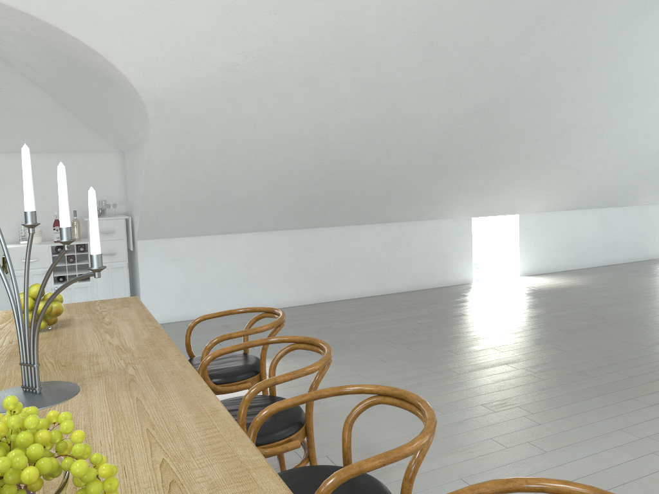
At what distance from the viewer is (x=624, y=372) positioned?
159 inches

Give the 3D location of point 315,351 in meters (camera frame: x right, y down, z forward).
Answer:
(-0.06, 0.53, 2.48)

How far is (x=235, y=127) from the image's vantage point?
16.1 ft

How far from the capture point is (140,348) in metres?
2.19

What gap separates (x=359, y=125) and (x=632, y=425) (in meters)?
3.34

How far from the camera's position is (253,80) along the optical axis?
4.52 m

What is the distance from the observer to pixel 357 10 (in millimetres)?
4228

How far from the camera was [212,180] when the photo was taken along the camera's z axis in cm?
546

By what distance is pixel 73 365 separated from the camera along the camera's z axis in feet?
6.56

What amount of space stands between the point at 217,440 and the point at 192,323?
1887mm

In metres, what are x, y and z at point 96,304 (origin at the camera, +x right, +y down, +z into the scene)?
(-1.27, 0.41, 3.11)

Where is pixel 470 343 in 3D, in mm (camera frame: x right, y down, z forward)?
(1217, 982, 4913)

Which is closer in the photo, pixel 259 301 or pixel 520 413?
pixel 520 413

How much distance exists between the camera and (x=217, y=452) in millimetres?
1295

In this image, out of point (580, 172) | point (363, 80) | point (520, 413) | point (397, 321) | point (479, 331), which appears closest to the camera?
point (520, 413)

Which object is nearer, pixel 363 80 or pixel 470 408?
pixel 470 408

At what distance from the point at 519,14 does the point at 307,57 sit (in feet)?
6.02

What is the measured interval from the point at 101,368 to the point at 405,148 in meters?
4.48

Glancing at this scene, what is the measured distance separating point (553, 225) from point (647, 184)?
1.61 metres

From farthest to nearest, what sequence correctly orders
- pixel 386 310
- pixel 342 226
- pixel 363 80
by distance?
pixel 342 226 > pixel 386 310 > pixel 363 80

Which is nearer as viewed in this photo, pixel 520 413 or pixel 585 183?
pixel 520 413

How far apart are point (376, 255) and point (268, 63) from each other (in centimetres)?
339

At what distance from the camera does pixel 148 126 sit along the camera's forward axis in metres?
4.65
